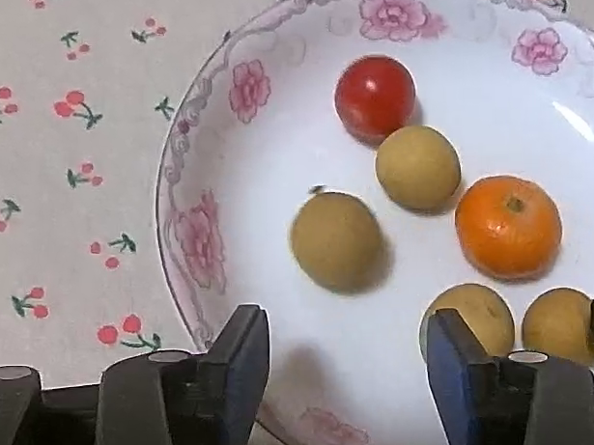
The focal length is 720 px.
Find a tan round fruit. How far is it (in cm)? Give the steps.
Pixel: (415, 157)
Opposite edges: (388, 137), (450, 199)
Size in pixels = √((450 − 388)² + (199 − 137)²) = 88 px
True size ≈ 2.8 cm
Depth = focal length × true size / size in pixels = 720 × 2.8 / 88 = 22.9 cm
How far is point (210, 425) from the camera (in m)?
0.10
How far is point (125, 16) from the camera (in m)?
0.28
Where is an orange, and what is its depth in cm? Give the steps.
Pixel: (507, 219)
Opposite edges: (456, 227), (561, 227)
Size in pixels = 561 − 456 = 105 px
True size ≈ 3.4 cm
Depth = focal length × true size / size in pixels = 720 × 3.4 / 105 = 23.3 cm
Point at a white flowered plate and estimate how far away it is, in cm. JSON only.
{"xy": [534, 97], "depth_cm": 27.0}
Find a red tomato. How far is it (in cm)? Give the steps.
Pixel: (373, 97)
Opposite edges: (341, 120), (408, 73)
Size in pixels = √((408 − 341)² + (120 − 73)²) = 82 px
True size ≈ 2.8 cm
Depth = focal length × true size / size in pixels = 720 × 2.8 / 82 = 24.6 cm
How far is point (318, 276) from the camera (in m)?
0.21
